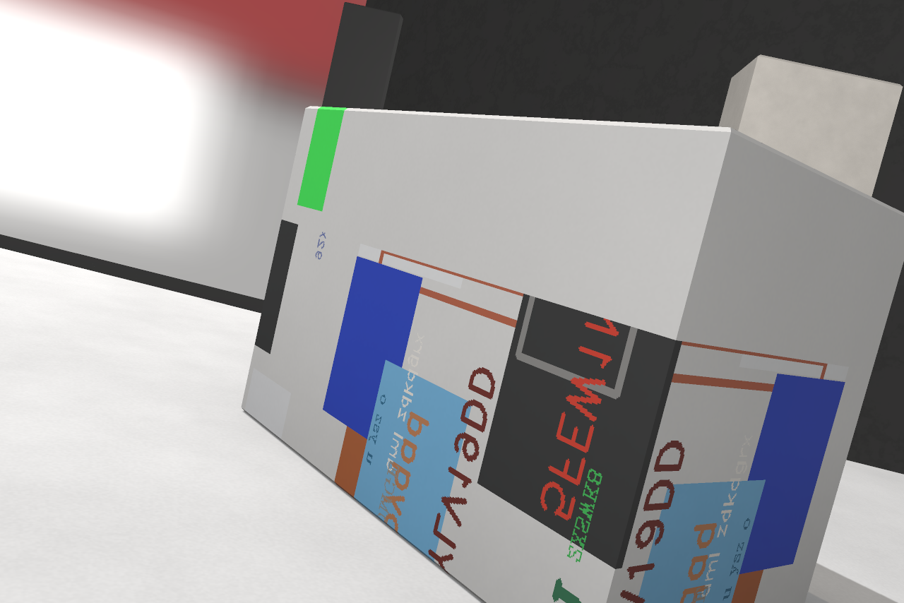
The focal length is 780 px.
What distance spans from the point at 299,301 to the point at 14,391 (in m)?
0.066

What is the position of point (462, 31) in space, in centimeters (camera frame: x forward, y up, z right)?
(431.4, 149.2, 5.7)

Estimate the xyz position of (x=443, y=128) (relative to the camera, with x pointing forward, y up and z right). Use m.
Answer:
(0.150, 0.033, -0.002)

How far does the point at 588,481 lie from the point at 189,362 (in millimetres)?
160

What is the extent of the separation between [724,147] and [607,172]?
0.064 ft

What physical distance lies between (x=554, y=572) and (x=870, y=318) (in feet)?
0.244

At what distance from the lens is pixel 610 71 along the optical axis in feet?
11.244

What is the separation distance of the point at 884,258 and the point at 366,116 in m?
0.106

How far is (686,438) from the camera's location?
0.366 feet

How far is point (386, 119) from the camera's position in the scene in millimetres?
165

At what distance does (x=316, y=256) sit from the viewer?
7.13 inches

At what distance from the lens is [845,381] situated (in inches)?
5.48

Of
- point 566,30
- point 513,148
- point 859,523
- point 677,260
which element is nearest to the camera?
point 677,260

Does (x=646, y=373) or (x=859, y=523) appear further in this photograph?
(x=859, y=523)

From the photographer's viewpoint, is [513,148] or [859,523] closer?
[513,148]

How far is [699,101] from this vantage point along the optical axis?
3048 mm

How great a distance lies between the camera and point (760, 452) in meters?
0.126

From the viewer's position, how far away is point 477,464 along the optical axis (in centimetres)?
13.1

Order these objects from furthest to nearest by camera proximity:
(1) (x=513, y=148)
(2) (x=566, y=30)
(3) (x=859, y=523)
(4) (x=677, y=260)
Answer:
1. (2) (x=566, y=30)
2. (3) (x=859, y=523)
3. (1) (x=513, y=148)
4. (4) (x=677, y=260)

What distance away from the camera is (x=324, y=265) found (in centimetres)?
17.8

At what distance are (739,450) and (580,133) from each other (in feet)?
0.182

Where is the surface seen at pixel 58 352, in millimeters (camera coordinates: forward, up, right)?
(215, -14, -108)

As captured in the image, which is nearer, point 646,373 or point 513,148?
point 646,373
